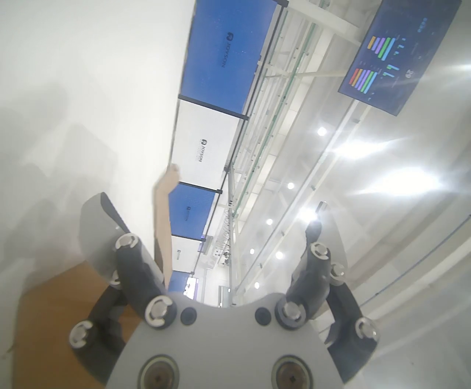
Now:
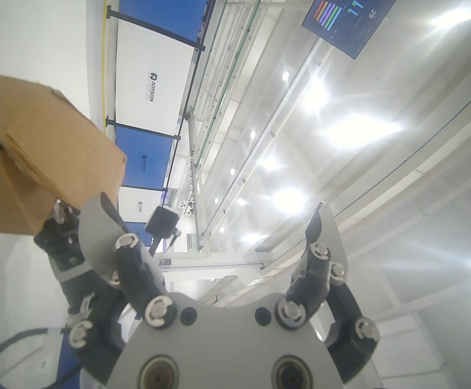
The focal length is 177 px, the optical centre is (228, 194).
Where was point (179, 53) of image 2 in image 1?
[227, 123]
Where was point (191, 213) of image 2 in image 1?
[225, 264]
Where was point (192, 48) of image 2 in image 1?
[239, 119]
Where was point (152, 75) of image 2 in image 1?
[203, 141]
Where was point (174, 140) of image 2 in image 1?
[216, 193]
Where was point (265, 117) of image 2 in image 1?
[303, 170]
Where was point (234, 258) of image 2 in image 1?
hidden
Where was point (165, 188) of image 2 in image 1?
[204, 238]
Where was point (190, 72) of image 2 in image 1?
[235, 136]
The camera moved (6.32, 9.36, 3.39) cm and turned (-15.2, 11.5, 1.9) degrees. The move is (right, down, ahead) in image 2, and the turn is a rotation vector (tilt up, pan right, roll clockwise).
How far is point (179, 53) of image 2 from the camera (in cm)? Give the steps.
Same point in image 1: (227, 123)
Lens distortion: too large to triangulate
Depth ≈ 227.1 cm
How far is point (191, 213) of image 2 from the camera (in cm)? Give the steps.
Same point in image 1: (225, 264)
Lens distortion: small
With the camera's turn undone = (225, 264) rotated by (15.2, -11.5, -1.9) degrees = (192, 215)
Shift in y = 215 - 213 = 2 px, too small to triangulate
Depth ≈ 748.3 cm
